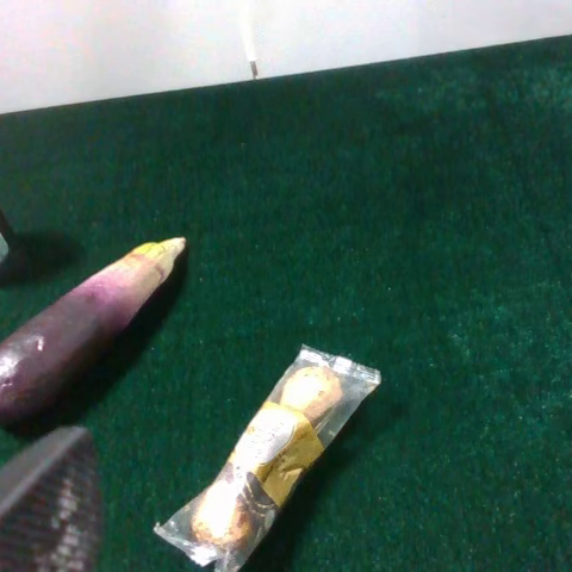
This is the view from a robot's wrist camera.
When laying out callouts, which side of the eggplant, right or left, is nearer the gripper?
right
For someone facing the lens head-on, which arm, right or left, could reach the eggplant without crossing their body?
right
